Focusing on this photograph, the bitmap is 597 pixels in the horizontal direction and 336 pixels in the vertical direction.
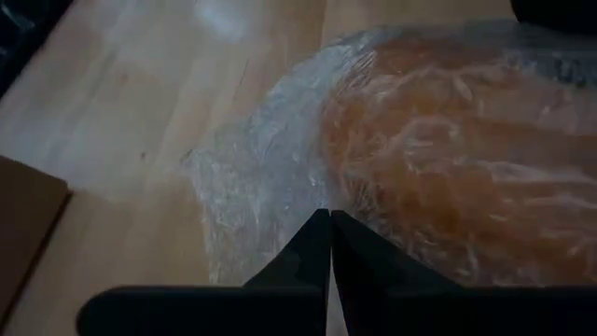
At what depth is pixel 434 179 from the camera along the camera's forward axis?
13.6 centimetres

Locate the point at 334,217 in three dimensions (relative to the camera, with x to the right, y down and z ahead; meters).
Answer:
(0.011, 0.015, 0.097)

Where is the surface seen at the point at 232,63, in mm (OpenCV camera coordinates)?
(-60, -94, 267)

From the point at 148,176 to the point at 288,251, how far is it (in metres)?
0.20

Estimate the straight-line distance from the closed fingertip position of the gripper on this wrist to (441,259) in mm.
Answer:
53

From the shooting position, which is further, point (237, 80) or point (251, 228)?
point (237, 80)

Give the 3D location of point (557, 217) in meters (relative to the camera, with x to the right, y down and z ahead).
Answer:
(0.096, 0.018, 0.112)

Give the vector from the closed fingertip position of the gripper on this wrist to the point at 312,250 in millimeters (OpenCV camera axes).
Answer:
(-7, 0, -37)

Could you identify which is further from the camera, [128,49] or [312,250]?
[128,49]

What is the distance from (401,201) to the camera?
0.457 ft

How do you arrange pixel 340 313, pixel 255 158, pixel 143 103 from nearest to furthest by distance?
pixel 340 313 → pixel 255 158 → pixel 143 103

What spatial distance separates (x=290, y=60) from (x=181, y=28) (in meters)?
0.17

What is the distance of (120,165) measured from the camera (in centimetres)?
25.4

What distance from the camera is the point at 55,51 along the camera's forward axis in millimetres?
432

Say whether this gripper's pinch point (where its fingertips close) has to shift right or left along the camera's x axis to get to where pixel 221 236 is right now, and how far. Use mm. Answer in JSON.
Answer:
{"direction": "left", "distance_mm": 58}

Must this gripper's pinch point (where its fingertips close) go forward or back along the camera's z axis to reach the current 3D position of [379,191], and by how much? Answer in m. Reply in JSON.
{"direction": "forward", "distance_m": 0.036}

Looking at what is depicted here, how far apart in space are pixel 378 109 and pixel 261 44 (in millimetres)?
146

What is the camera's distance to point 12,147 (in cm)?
33.9

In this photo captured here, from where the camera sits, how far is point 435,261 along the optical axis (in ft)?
0.41

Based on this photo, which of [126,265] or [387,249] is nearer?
[387,249]

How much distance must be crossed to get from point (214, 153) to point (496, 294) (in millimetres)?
207

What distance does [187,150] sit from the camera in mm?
232

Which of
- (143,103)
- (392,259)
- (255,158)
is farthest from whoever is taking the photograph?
(143,103)

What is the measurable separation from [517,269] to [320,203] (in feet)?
0.29

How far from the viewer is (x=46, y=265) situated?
22.8 centimetres

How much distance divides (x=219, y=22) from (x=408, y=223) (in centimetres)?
27.9

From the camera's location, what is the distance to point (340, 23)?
0.24 m
